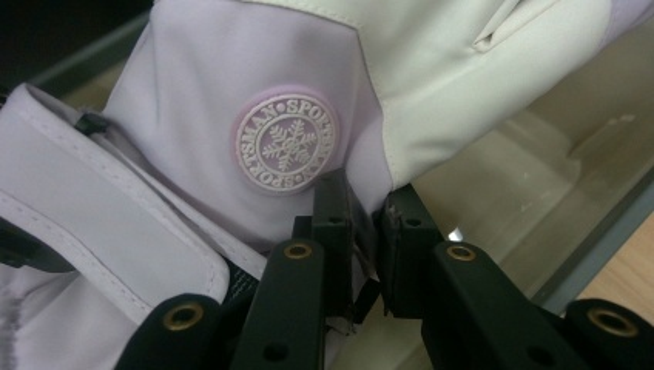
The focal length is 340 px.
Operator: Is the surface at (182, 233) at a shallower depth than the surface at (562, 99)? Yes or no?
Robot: Yes
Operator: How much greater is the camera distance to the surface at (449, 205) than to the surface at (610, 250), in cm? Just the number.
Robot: 9.6
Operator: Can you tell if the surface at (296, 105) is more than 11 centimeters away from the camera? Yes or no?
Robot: No
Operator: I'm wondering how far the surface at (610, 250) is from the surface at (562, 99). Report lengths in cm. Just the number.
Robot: 12.5
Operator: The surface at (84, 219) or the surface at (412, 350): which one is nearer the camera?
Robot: surface at (84, 219)
